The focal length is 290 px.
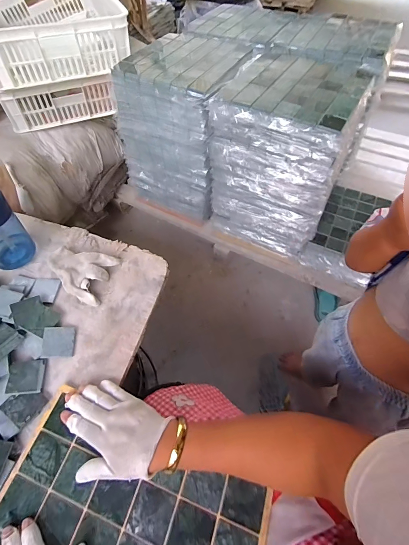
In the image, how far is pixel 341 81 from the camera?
0.70m

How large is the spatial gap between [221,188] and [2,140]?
0.69 metres

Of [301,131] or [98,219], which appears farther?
[98,219]

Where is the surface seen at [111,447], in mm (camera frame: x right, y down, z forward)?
(-118, 216, 379)

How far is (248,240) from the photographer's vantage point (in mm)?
1047

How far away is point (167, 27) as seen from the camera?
1.96 meters

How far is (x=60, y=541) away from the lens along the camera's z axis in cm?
36.2

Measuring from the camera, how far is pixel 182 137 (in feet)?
2.70

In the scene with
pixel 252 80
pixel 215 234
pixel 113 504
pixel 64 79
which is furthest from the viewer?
pixel 215 234

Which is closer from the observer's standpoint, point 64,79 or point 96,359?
point 96,359

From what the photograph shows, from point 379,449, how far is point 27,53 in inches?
41.11

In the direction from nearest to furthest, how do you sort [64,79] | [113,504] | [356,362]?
1. [113,504]
2. [356,362]
3. [64,79]

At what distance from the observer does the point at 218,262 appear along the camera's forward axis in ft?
3.72

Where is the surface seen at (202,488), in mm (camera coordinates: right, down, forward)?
(-4, 271, 397)

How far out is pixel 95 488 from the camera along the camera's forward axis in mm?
389

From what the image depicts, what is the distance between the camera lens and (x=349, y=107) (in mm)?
645

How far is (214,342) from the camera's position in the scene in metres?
0.99

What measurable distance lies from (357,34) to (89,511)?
4.104ft

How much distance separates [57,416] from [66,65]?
88.7 centimetres

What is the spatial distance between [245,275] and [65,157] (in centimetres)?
76.0

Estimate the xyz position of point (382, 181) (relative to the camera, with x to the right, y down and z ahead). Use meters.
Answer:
(0.731, -0.383, 1.226)

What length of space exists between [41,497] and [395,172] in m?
1.49
